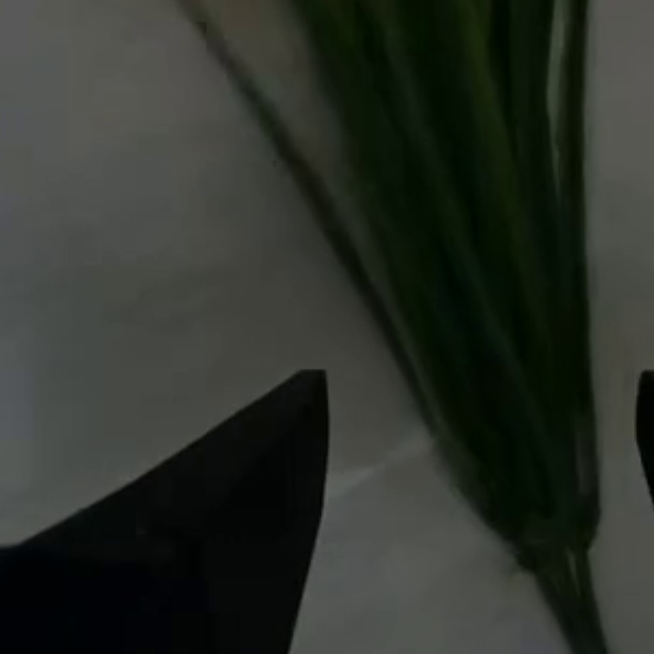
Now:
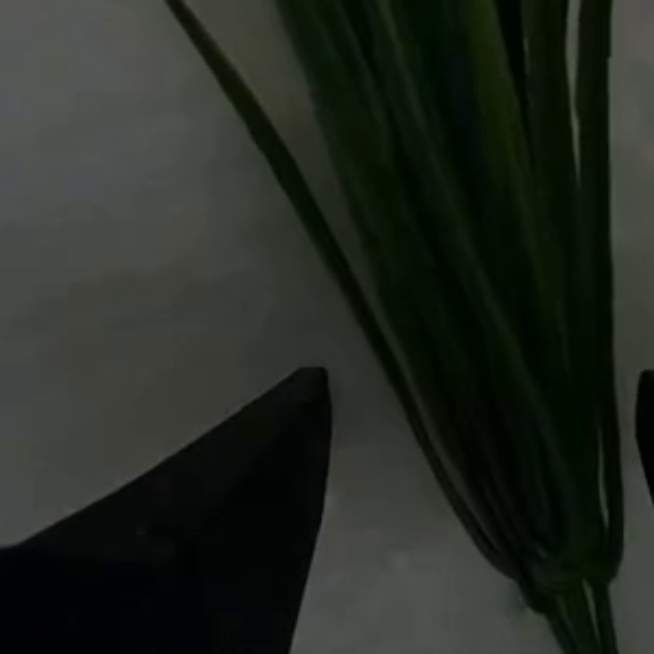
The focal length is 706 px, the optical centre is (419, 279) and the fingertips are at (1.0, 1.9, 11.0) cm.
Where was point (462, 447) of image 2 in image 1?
[468, 435]
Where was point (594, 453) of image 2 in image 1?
[572, 431]
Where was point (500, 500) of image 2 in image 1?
[495, 477]
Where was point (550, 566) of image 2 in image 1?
[538, 529]
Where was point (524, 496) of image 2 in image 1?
[521, 477]
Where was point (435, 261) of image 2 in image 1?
[451, 278]
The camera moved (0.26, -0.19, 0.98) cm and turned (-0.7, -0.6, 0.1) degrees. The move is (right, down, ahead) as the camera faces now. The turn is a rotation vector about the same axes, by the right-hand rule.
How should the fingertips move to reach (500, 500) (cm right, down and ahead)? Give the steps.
Match in image 1: (495, 477)
Lens distortion: small
Corrected for the turn = (495, 477) rotated by (0.7, 0.6, -0.1) degrees = (503, 468)
Disparity in y = 468 − 500 = -32 px
Pixels from centre = 468 − 279 = 189 px
Depth = (focal length × move down − pixels from centre × move ahead) / disparity = (706 × (-0.19) − 189 × 0.98) / (-32) = (-134.14 − 185.22) / (-32) = -319.36 / (-32) = 10.0 cm
Right of the camera = (x − centre x) × depth / focal length = (500 − 419) × 10.0 / 706 = 1.1 cm
Down from the camera = (y − centre y) × depth / focal length = (500 − 279) × 10.0 / 706 = 3.1 cm
From the fingertips = (right, down, depth) − fingertips = (1.1, 3.1, 10.0) − (1.0, 1.9, 11.0) = (0.1, 1.2, -1.0) cm
Between the fingers? yes
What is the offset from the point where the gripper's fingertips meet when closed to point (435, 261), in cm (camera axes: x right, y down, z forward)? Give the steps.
Match in image 1: (451, 278)
Lens distortion: too large to triangulate
Depth by eye ≈ 9.5 cm
Right of the camera = (x − centre x) × depth / focal length = (435 − 419) × 9.5 / 706 = 0.2 cm
Down from the camera = (y − centre y) × depth / focal length = (261 − 279) × 9.5 / 706 = -0.2 cm
From the fingertips = (right, down, depth) − fingertips = (0.2, -0.2, 9.5) − (1.0, 1.9, 11.0) = (-0.8, -2.1, -1.5) cm
Between the fingers? no
